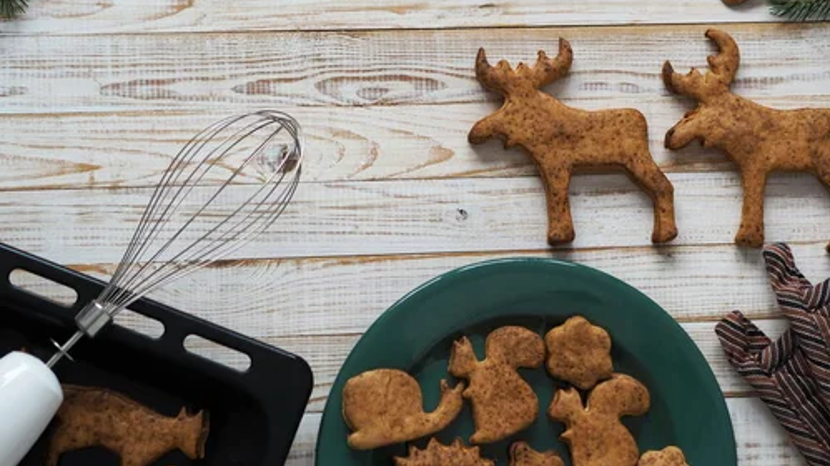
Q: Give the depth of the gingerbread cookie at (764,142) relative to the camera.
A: 841 millimetres
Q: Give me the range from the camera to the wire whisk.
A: 829 millimetres
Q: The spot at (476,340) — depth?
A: 814 millimetres
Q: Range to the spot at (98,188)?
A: 829 millimetres
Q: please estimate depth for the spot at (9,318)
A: 771 millimetres
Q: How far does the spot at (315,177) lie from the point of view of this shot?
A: 836 millimetres
